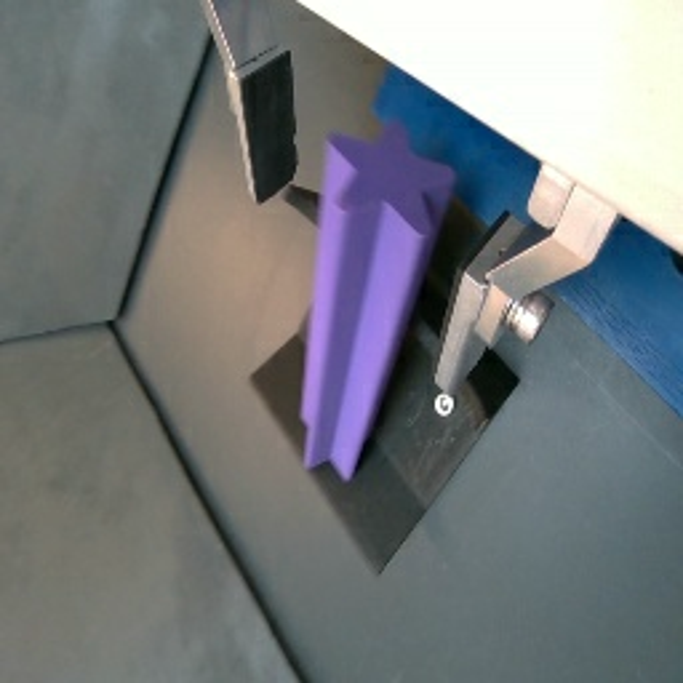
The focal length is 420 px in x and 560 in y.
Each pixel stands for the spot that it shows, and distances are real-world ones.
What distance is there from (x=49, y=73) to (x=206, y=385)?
0.213 meters

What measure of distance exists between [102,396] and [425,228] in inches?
14.11

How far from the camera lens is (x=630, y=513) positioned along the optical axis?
7.69 inches

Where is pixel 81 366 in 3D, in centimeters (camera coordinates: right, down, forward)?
(-24.0, 1.8, 39.3)

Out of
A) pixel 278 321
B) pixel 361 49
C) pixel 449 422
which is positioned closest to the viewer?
pixel 449 422

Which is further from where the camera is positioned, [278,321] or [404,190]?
[278,321]

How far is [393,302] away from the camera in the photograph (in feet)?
0.471

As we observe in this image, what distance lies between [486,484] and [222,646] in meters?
0.215

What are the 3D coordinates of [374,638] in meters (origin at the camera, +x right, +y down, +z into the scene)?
(0.027, 0.149, 0.275)

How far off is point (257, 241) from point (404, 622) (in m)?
0.219

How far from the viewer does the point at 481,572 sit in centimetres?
23.5

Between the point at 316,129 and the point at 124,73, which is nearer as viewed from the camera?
the point at 316,129

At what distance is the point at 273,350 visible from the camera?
304mm

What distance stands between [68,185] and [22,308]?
0.110m

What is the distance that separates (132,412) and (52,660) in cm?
14.9

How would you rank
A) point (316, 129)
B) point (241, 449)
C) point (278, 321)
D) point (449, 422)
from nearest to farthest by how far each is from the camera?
point (449, 422), point (316, 129), point (278, 321), point (241, 449)

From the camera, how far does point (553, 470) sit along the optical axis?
0.212 meters

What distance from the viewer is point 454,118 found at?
0.588ft

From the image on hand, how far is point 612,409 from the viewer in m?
0.197

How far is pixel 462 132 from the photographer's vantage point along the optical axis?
0.583 ft

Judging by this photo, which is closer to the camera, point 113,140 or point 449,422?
point 449,422

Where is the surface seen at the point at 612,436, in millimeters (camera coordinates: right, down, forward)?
(133, 34, 197)

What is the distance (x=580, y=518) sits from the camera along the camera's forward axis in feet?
0.678
